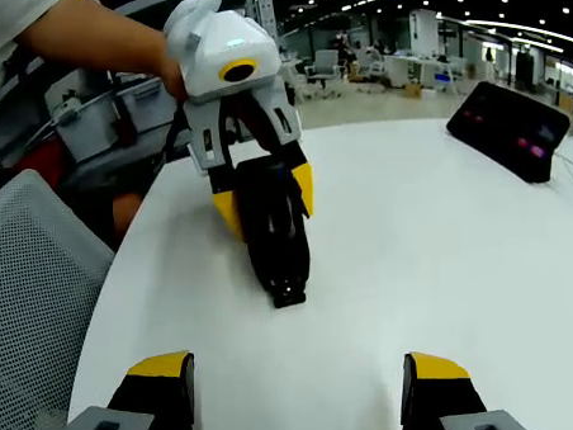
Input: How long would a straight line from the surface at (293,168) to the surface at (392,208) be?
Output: Straight line: 12.4 cm.
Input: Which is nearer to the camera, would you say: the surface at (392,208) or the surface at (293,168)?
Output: The surface at (293,168), I think.
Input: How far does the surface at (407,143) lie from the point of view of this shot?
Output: Somewhere near 42.2 cm.
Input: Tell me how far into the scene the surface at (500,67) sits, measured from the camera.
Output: It's roughly 336.7 cm from the lens.
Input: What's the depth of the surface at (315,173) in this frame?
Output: Close to 37.9 cm.
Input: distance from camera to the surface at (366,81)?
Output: Maybe 435.3 cm.
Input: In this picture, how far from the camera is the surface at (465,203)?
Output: The surface at (465,203) sits about 26.4 cm away.
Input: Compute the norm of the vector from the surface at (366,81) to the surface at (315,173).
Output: Straight line: 485.4 cm.
